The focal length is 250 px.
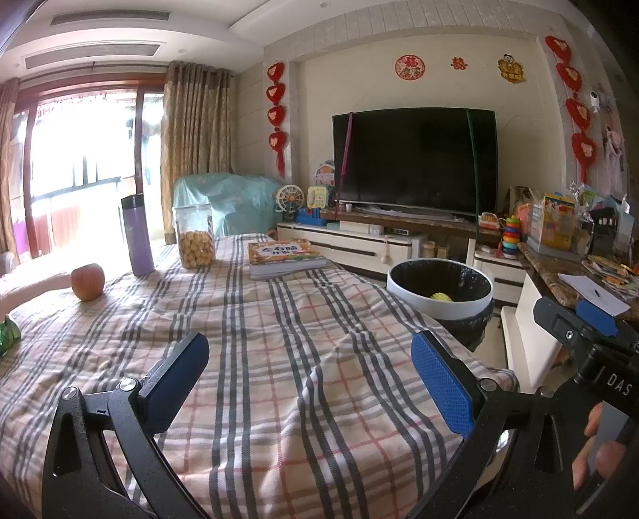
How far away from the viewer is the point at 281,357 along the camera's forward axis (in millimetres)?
261

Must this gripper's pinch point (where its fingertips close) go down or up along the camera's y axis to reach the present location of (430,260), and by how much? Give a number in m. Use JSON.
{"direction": "up", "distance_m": 0.038}

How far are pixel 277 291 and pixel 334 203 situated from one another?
164.2cm

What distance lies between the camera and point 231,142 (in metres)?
2.701

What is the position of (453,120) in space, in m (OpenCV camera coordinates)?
(0.912, -0.884, 1.148)

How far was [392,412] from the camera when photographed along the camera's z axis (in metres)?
0.180

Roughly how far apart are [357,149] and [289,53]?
1377 millimetres

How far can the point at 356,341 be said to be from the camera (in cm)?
27.4

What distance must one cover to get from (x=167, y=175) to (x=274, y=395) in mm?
2608

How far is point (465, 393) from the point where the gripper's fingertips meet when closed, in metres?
0.089

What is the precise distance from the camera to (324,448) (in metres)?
0.149

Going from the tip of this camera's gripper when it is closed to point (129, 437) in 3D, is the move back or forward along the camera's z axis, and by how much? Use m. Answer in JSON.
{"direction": "back", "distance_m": 0.093}

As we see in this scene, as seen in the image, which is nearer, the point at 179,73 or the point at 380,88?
the point at 380,88

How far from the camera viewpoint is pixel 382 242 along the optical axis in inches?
60.60

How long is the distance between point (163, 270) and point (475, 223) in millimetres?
1609

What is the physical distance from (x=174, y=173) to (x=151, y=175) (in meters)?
0.279

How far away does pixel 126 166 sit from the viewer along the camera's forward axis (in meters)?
2.826

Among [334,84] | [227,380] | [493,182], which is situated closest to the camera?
[227,380]

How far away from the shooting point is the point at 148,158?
2.079 m

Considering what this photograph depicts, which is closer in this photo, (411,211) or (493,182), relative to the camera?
(493,182)

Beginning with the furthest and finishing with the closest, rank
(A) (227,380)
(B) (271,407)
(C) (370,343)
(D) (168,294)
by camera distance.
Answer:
(D) (168,294) → (C) (370,343) → (A) (227,380) → (B) (271,407)

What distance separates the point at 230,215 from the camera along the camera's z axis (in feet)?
6.025

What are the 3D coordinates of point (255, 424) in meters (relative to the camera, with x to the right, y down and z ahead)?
(-0.044, 0.136, 0.172)

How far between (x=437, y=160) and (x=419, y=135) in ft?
0.676

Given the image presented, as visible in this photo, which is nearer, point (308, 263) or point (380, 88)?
point (308, 263)

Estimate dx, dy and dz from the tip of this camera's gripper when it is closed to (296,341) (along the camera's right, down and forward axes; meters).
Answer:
(-0.013, 0.059, 0.153)

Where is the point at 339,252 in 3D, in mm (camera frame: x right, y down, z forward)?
(232, -71, 1775)
